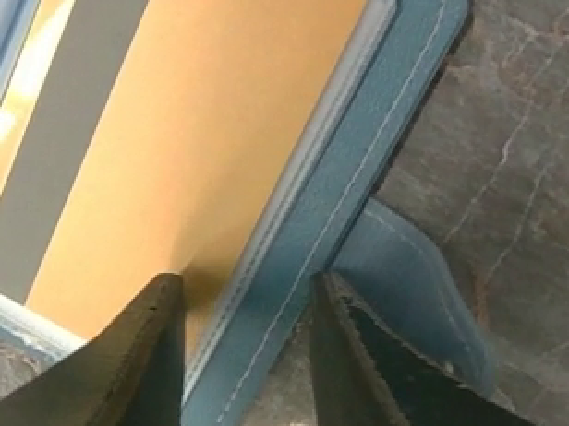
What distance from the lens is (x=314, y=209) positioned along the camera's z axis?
150 millimetres

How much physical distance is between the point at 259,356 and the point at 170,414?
3.8 cm

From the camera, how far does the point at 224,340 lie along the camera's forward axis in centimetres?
15.8

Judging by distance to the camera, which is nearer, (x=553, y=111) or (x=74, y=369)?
(x=74, y=369)

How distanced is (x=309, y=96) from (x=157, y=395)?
0.209 feet

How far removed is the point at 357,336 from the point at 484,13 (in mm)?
65

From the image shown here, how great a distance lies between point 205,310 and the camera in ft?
0.513

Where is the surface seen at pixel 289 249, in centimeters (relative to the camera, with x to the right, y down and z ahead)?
(0.1, 0.7, 15.2)

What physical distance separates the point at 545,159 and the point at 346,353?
59mm

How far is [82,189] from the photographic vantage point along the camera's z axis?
6.13 inches

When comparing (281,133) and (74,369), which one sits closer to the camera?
(74,369)

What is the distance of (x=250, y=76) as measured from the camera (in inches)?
5.74

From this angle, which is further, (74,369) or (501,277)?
(501,277)

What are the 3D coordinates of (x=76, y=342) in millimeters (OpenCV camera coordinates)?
(-43, 26, 162)

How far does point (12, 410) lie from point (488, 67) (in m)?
0.098

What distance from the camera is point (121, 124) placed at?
151 mm

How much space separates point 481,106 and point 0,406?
0.313 feet

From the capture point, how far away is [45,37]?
5.85 inches

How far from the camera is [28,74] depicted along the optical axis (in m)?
0.153

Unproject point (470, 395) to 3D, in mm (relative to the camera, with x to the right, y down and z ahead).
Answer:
(21, 21, 91)

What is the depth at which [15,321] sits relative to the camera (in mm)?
166
